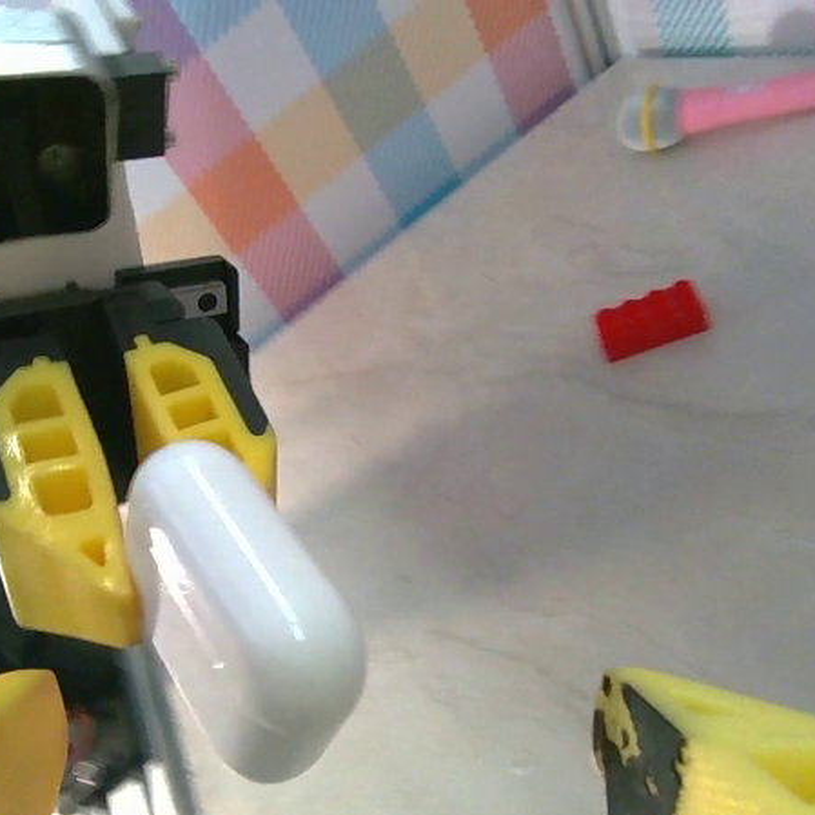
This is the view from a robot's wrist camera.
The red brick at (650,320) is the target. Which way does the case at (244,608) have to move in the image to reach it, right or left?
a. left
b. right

b

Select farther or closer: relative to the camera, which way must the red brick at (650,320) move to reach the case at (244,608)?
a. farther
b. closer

b

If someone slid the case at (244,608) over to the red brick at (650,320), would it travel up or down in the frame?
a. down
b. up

b

